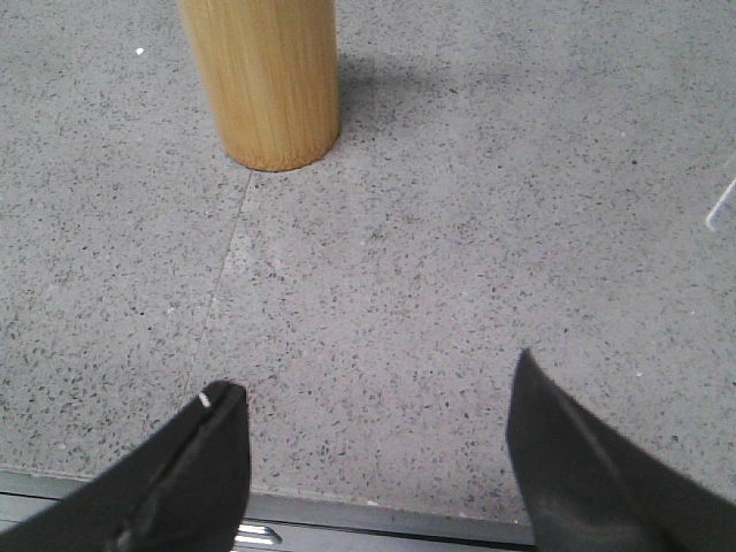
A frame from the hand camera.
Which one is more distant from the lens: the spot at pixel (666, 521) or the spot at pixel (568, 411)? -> Between the spot at pixel (666, 521) and the spot at pixel (568, 411), the one lying at greater depth is the spot at pixel (568, 411).
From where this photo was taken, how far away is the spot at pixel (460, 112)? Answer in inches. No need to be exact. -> Relative to the camera, the spot at pixel (460, 112) sits at a depth of 15 inches.
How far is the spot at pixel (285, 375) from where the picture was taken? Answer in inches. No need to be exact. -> In camera coordinates, the spot at pixel (285, 375) has a depth of 11 inches.
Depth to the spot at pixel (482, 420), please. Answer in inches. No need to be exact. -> The estimated depth of the spot at pixel (482, 420) from the camera is 11 inches.
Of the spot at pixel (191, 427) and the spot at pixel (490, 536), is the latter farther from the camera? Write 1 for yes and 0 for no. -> 1
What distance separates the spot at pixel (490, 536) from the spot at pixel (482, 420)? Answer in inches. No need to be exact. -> The 3D distance between the spot at pixel (490, 536) and the spot at pixel (482, 420) comes to 2 inches.
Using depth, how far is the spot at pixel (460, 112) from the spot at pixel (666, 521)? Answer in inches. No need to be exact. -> The 3D distance between the spot at pixel (460, 112) and the spot at pixel (666, 521) comes to 14 inches.
